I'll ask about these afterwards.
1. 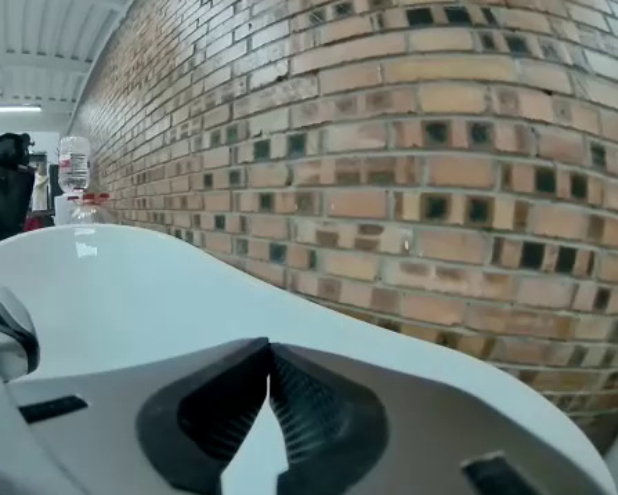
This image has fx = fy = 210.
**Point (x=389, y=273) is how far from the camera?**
373 millimeters.

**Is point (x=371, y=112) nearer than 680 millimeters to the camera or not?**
Yes.

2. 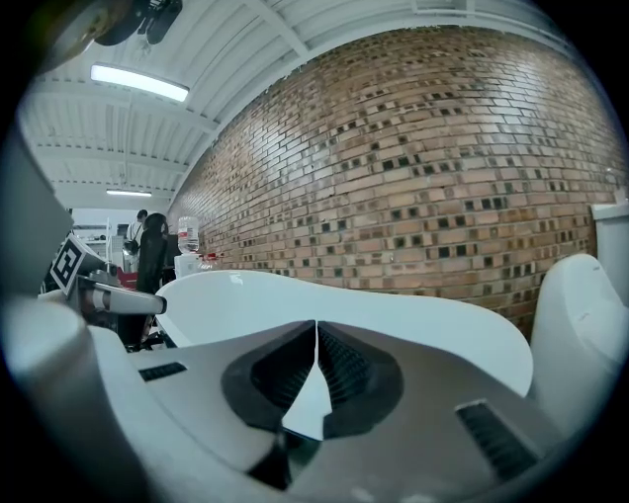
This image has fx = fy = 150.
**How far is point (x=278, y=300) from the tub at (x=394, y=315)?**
628 millimeters.

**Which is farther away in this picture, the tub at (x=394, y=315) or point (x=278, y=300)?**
Point (x=278, y=300).

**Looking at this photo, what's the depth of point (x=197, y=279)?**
678 millimeters.

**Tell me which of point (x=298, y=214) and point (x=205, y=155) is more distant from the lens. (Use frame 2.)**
Point (x=205, y=155).

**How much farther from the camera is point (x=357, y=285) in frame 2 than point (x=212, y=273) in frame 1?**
174 millimeters.

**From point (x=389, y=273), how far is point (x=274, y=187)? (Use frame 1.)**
288 millimeters.

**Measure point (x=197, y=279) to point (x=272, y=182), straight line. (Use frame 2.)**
764 millimeters.

